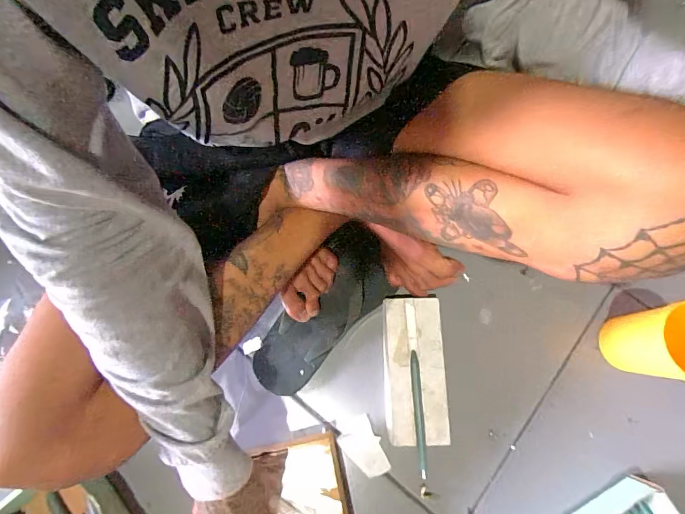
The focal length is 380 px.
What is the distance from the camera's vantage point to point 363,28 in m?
0.309

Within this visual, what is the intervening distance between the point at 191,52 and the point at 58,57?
8.3 cm

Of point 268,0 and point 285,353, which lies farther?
point 285,353

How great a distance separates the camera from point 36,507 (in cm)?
45.8

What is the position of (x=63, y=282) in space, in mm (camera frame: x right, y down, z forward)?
(-195, 18, 270)

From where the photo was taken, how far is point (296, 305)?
0.515m

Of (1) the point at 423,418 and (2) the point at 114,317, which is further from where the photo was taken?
(1) the point at 423,418

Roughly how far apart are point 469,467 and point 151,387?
407 mm

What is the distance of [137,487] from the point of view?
19.16 inches

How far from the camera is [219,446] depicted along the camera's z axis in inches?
13.61

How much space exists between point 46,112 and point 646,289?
0.692 meters

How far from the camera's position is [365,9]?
29.7 centimetres

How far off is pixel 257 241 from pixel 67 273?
192 mm

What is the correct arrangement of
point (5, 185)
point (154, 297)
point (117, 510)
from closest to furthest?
point (5, 185) < point (154, 297) < point (117, 510)

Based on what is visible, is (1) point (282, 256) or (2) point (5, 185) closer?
(2) point (5, 185)

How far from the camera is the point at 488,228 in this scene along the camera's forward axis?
318 mm

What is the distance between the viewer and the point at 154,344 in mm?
315

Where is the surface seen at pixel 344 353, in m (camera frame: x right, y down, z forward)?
(0.003, 0.134, 0.532)

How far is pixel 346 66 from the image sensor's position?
1.100ft

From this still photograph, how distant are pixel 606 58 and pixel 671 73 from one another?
0.161ft

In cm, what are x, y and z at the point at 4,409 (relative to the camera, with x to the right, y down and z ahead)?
(-28.6, 12.9, 32.6)

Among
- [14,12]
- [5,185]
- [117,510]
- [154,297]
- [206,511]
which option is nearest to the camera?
[14,12]

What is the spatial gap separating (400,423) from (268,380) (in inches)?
6.93
